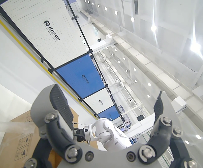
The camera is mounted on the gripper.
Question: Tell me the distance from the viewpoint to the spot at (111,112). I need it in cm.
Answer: around 492.4 cm

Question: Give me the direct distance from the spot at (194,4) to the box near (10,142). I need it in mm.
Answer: around 5081 mm

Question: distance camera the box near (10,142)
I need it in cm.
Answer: around 33.1 cm

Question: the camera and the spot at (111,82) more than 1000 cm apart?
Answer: nope

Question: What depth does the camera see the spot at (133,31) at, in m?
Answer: around 6.021 m

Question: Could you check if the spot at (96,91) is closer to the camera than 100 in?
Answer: nope

